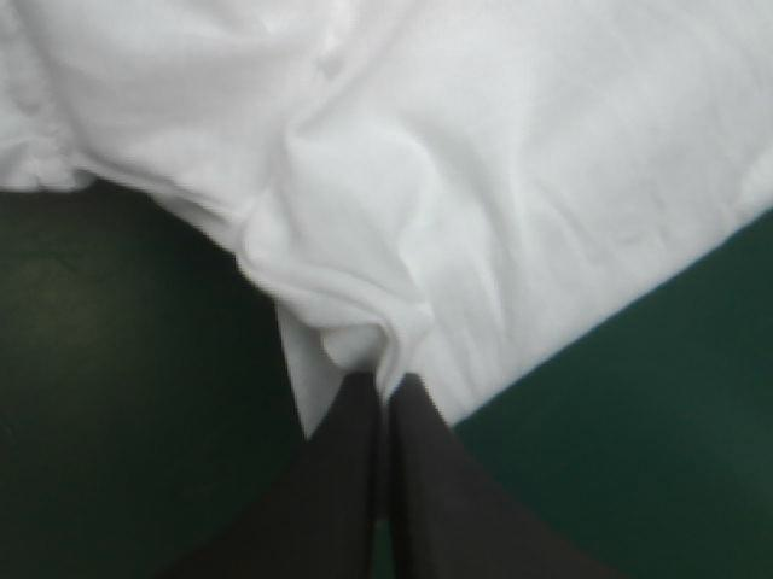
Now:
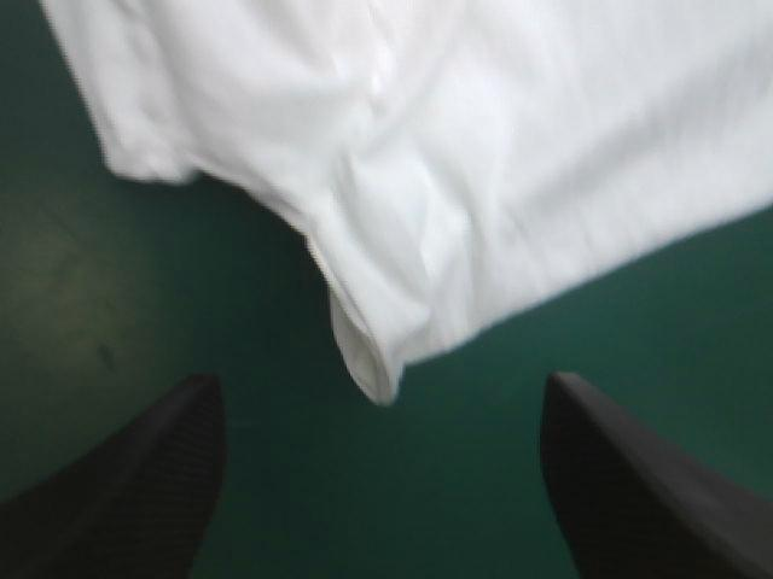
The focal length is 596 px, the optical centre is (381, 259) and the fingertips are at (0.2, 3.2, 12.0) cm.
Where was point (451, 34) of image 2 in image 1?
out of view
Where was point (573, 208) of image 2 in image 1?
[640, 187]
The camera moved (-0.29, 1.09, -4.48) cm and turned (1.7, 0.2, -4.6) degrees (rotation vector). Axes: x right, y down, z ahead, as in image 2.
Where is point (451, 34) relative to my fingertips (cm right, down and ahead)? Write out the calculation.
Same point in image 1: out of view, so can't triangulate
Depth ≈ 17.0 cm
Right of the camera = (x − centre x) × depth / focal length = (451 − 381) × 17.0 / 596 = 2.0 cm
Down from the camera = (y − centre y) × depth / focal length = (34 − 259) × 17.0 / 596 = -6.4 cm
Offset = (right, down, depth) − fingertips = (2.0, -6.4, 17.0) − (0.2, 3.2, 12.0) = (1.8, -9.6, 5.0) cm
Between the fingers? no
